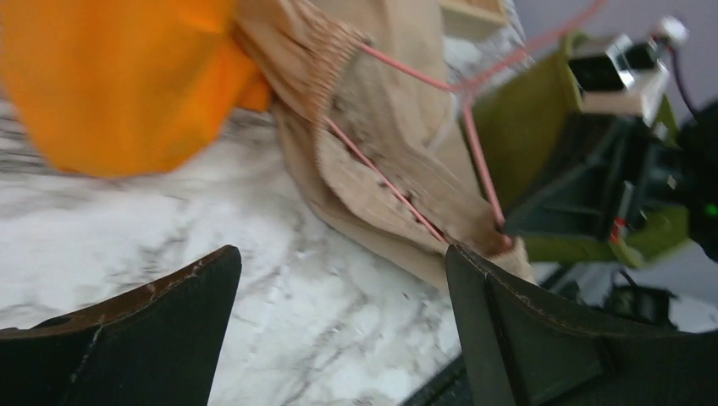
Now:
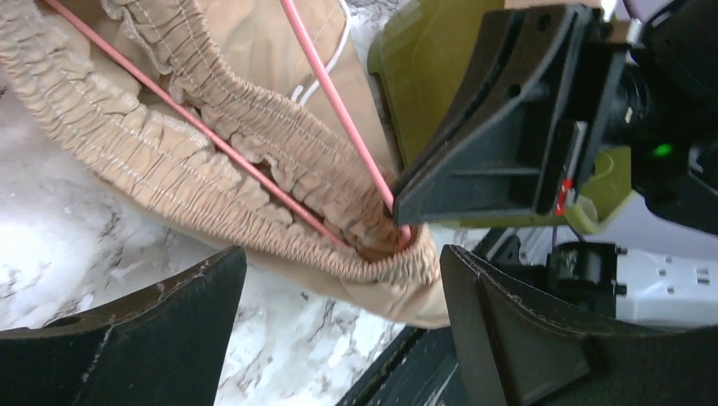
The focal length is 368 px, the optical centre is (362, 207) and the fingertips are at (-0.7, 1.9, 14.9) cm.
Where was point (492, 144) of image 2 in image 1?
[567, 191]
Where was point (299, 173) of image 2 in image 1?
[432, 204]
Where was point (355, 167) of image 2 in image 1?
[472, 203]
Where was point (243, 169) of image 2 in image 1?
[399, 198]
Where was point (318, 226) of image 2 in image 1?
[440, 237]
